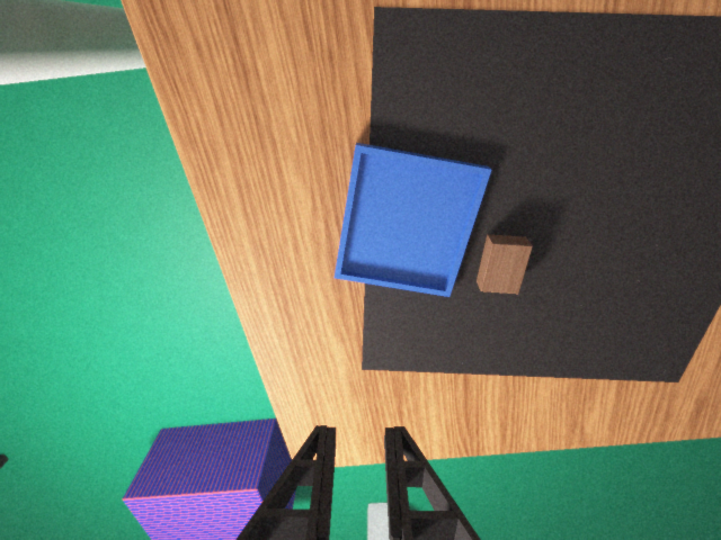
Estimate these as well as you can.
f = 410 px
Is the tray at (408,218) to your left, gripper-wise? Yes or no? No
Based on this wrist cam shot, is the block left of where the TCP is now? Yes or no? No
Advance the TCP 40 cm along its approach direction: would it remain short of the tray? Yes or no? No
